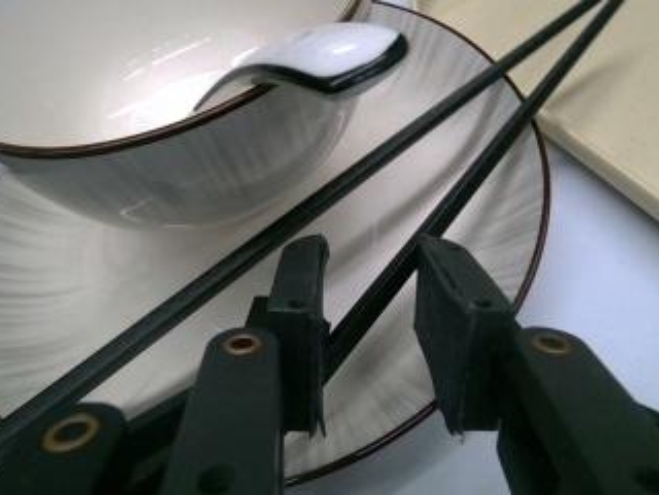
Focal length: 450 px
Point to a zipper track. The camera can't see the zipper track from here.
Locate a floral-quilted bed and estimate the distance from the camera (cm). This image doesn't seem to have a floral-quilted bed in it.
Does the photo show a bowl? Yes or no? yes
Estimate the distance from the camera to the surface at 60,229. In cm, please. 16.0 centimetres
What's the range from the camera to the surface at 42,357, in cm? 13.0 centimetres
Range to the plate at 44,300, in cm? 14.5 centimetres
